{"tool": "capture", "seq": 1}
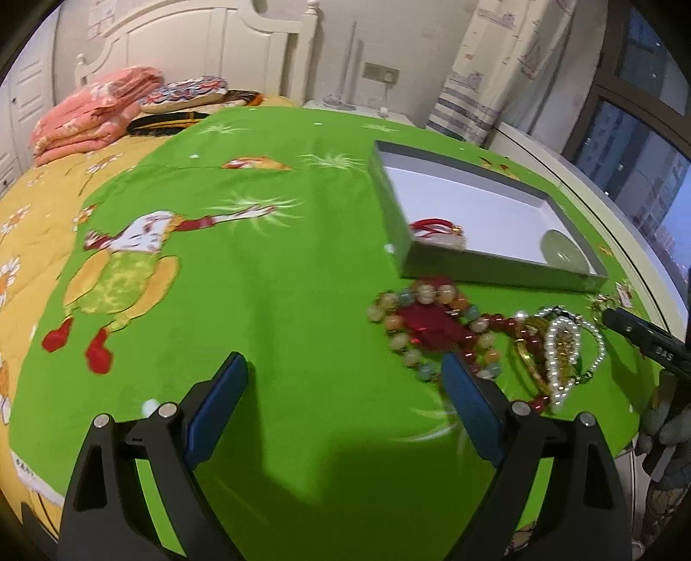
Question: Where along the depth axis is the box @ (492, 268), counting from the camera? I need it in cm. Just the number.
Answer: 17.3

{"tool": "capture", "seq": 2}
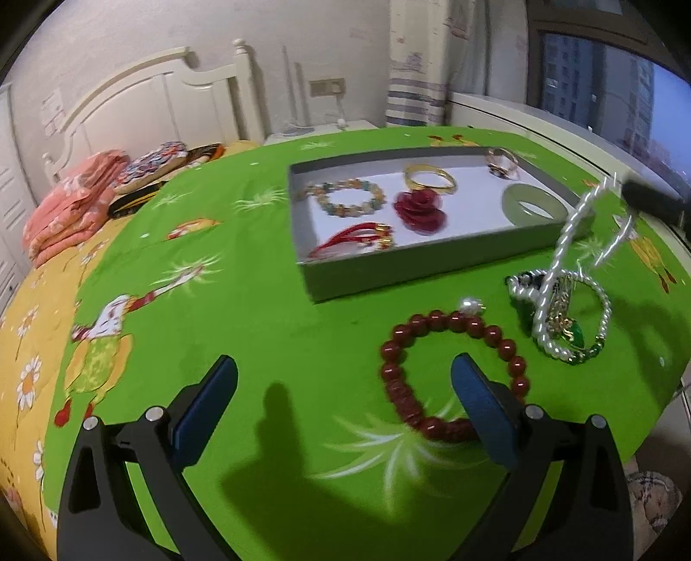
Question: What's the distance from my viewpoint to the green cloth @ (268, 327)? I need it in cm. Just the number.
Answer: 15.7

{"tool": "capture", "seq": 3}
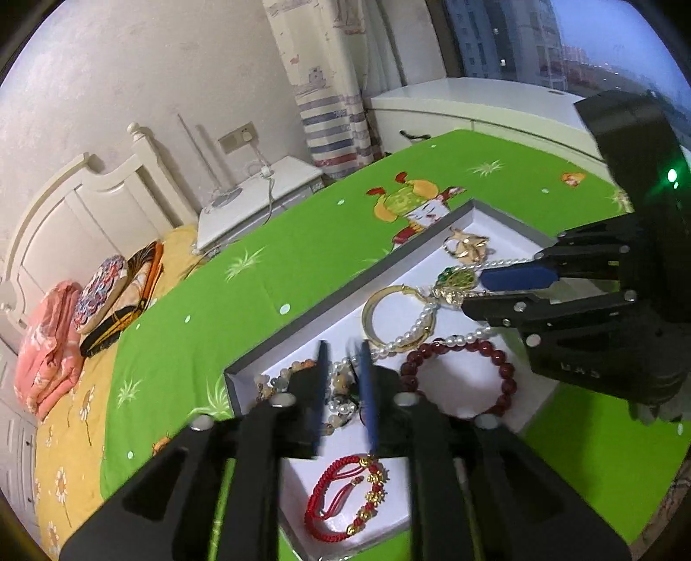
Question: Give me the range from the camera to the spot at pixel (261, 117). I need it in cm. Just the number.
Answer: 100.4

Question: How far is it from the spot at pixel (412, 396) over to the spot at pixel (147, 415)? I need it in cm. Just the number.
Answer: 31.8

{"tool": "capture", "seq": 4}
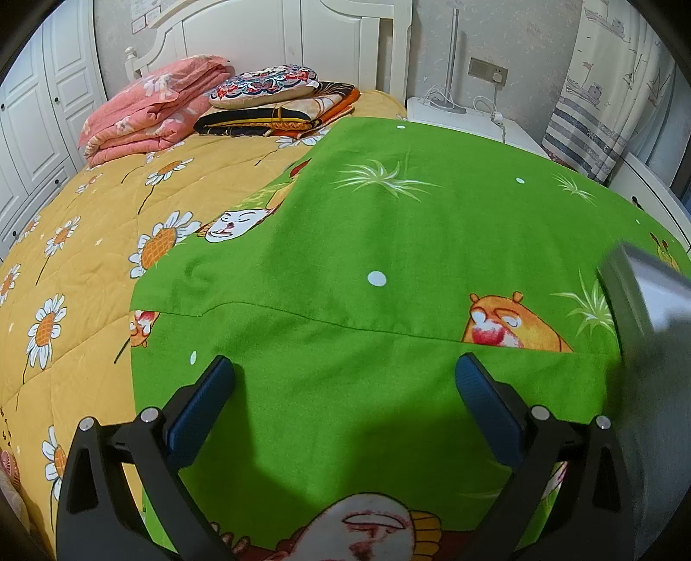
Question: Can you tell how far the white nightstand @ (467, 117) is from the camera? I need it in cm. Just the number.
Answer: 78.1

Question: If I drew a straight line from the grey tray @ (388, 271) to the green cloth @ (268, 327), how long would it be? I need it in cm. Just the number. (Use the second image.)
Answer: 8.1

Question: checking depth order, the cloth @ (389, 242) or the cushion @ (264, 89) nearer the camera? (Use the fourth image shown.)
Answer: cloth

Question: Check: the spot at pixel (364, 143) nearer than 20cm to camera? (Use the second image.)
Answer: No.

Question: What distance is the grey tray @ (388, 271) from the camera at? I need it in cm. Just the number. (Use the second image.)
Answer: 16.1

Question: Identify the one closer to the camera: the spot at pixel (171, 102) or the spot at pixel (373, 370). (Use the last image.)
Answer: spot at pixel (373, 370)

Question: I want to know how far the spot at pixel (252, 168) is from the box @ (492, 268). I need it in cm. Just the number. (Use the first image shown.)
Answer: 23.5

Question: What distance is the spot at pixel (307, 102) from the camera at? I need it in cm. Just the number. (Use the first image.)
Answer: 106.7

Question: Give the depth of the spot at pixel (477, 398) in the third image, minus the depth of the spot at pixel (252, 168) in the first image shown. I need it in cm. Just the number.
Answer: -8.6

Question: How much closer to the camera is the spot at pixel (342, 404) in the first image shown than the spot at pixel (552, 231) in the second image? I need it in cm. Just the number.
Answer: 5.1

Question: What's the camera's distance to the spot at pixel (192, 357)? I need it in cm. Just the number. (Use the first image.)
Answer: 11.7

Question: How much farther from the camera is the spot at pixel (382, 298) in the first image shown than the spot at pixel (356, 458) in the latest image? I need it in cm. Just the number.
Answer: 5.7

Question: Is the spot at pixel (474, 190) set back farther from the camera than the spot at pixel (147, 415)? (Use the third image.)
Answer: Yes.

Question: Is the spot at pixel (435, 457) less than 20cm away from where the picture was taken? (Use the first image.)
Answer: Yes.

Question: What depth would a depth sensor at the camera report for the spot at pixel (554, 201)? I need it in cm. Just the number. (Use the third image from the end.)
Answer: 20.6

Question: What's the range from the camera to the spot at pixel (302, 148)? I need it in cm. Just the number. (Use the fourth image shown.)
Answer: 59.8

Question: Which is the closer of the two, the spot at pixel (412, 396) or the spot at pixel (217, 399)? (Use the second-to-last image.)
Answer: spot at pixel (412, 396)

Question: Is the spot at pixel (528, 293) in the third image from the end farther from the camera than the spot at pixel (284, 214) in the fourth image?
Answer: No.

